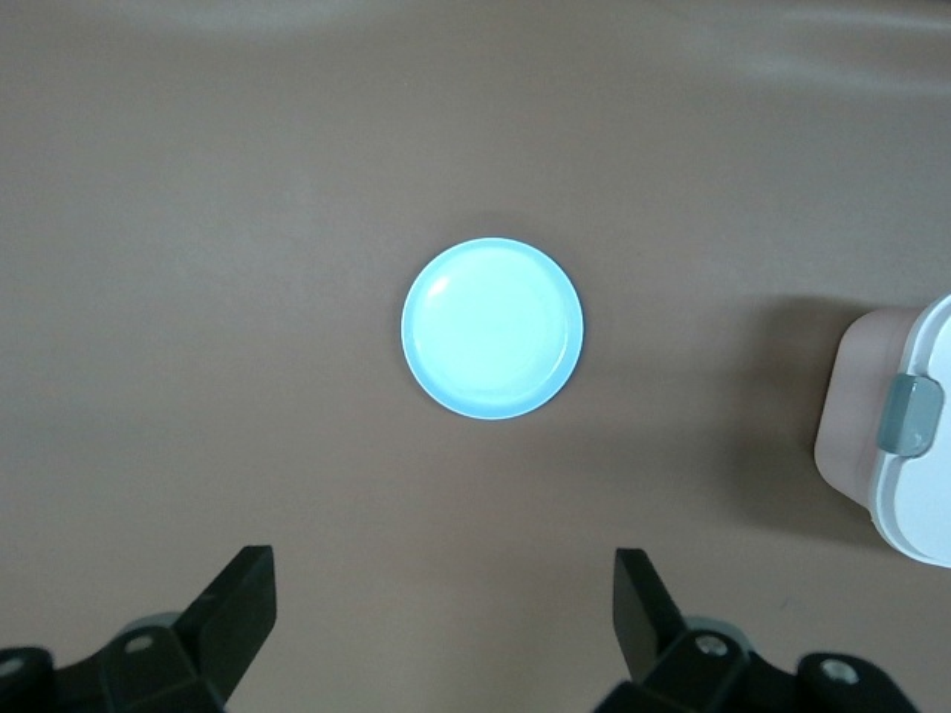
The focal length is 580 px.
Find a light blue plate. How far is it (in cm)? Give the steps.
Pixel: (494, 326)
Opposite edges: (401, 328), (583, 328)
Span in pixels = 583 - 401 = 182 px
Real span ~ 18.6 cm
Distance = focal length * real span / span in pixels = 580 * 18.6 / 182 = 59.3 cm
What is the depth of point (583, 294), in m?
0.603
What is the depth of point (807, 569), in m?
0.634
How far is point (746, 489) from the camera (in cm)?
62.4
